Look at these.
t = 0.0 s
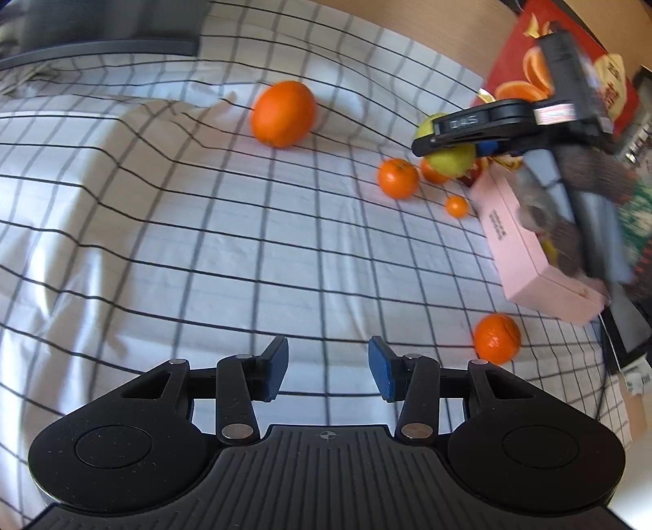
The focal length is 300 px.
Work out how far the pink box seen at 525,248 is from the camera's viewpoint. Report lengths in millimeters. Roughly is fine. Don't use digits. two hundred eighty-seven millimetres
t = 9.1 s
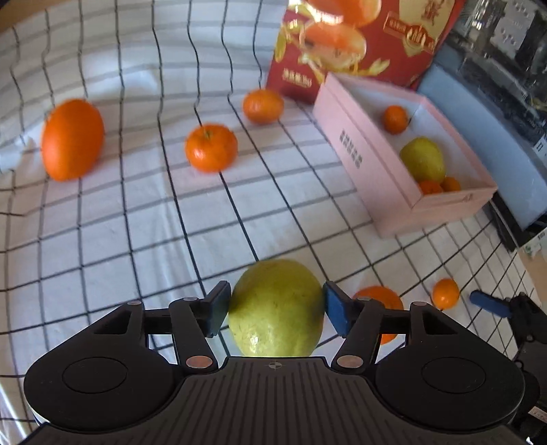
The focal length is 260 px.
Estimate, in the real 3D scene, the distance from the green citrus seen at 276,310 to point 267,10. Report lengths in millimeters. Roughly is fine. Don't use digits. three hundred sixty-eight millimetres
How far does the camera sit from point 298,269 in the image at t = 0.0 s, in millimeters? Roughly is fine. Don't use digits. two hundred thirty-three millimetres
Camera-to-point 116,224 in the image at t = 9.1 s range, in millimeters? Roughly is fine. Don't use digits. one hundred ninety millimetres
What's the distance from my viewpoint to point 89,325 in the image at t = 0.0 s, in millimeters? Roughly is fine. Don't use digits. one hundred forty-four millimetres
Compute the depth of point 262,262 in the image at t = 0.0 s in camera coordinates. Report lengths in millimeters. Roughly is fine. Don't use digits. two hundred twenty-five millimetres
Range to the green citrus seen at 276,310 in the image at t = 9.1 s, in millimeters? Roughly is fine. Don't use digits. one hundred fourteen millimetres
